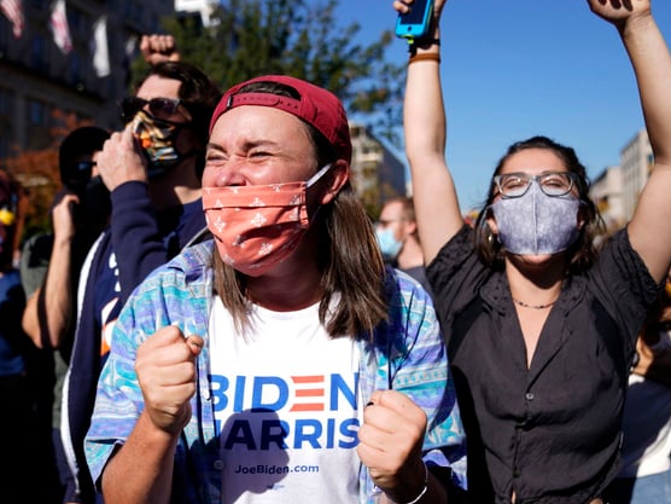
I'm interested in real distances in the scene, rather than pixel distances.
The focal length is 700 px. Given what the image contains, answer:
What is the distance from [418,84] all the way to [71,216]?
1.53m

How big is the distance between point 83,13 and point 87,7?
48 cm

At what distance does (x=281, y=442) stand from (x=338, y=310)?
34 centimetres

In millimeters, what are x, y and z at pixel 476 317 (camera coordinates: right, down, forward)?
(474, 220, 2377)

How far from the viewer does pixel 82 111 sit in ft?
145

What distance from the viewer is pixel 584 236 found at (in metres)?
2.53

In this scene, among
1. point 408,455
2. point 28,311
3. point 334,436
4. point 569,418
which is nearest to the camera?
point 408,455

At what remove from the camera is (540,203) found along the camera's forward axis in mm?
2424

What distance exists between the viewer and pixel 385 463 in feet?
4.48

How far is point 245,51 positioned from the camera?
14482mm

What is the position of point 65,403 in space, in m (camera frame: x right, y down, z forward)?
(-0.90, 0.50, 2.28)

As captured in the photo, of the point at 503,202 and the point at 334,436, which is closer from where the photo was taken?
the point at 334,436

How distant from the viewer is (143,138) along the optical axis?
2473 millimetres

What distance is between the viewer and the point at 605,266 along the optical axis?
235cm

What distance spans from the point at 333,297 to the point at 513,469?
3.01ft

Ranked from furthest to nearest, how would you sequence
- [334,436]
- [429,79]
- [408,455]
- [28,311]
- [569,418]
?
1. [28,311]
2. [429,79]
3. [569,418]
4. [334,436]
5. [408,455]

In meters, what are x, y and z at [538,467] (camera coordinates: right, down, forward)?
(0.63, 0.66, 2.18)

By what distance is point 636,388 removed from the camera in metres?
2.99

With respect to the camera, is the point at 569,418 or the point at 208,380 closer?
the point at 208,380

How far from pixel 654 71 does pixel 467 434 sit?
1.28 meters

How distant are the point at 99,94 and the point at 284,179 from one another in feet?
157

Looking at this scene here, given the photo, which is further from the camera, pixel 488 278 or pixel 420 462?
pixel 488 278

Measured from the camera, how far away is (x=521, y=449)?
220 centimetres
